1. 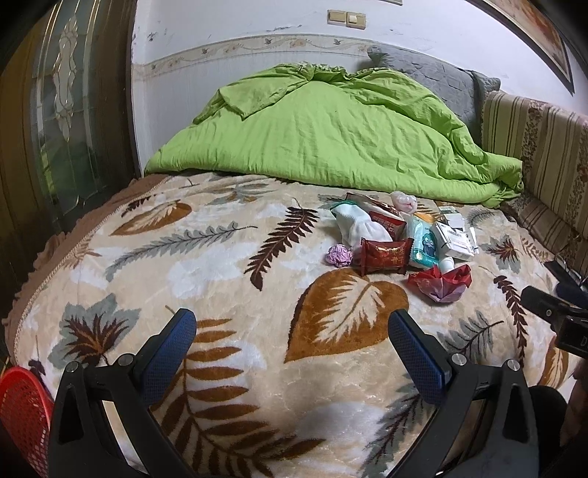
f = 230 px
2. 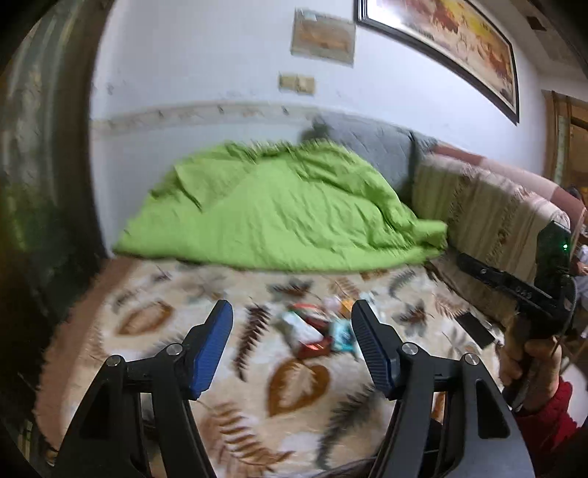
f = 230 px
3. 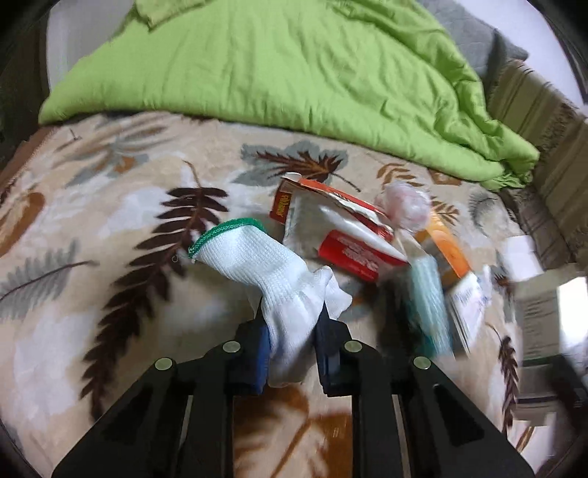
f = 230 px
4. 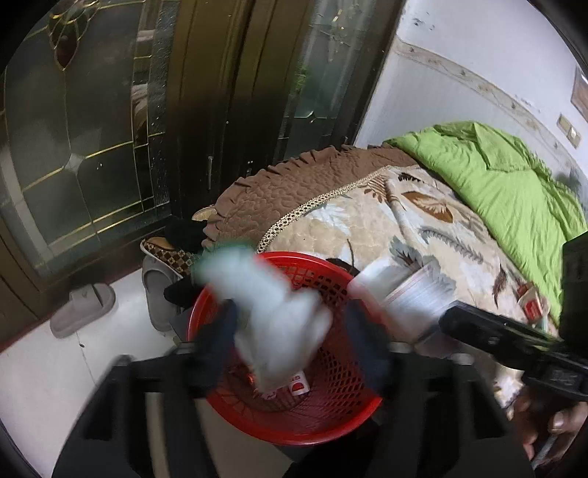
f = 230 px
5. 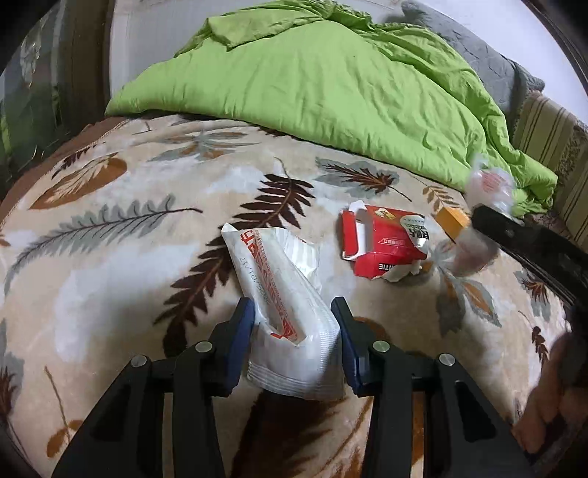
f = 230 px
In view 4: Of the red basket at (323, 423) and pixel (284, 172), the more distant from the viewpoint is pixel (284, 172).
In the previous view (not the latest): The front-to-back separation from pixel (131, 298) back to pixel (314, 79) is 11 centimeters.
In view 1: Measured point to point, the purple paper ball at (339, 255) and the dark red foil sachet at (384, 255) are 6 centimeters apart.
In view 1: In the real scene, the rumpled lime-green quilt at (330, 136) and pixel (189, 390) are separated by 65 centimeters, point to point.
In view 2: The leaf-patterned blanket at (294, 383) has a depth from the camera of 38 centimeters.
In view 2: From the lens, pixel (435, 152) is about 87 centimeters away.
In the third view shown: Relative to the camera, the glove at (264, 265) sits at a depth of 11 centimeters.
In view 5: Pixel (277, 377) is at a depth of 9 centimeters.
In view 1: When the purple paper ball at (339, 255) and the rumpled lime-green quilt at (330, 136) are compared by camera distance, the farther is the rumpled lime-green quilt.
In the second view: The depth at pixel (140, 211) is 71 centimeters.
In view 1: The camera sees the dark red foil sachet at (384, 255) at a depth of 27 centimeters.
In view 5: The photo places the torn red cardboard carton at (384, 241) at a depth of 18 centimeters.
